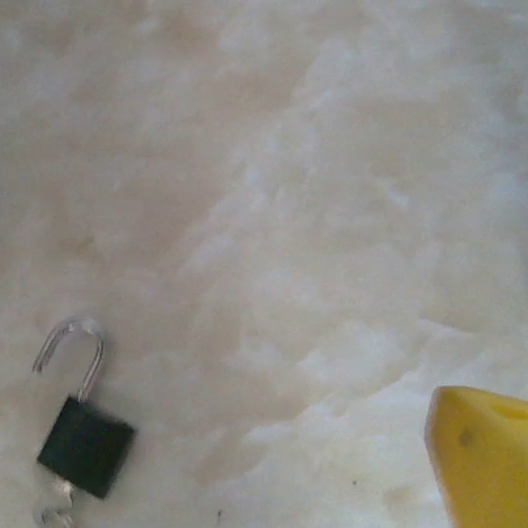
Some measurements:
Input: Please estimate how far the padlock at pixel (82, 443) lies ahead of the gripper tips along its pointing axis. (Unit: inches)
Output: 2.9in
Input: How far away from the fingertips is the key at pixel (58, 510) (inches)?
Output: 5.8in
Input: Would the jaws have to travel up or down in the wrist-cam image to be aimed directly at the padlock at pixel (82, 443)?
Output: down
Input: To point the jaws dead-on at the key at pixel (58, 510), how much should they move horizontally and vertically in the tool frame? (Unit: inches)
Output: left: 2.2in, down: 4.8in
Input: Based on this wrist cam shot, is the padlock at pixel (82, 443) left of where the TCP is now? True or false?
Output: true
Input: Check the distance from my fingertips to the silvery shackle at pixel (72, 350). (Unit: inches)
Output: 5.8in
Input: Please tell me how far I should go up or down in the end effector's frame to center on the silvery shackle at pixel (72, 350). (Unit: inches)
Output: down: 3.1in
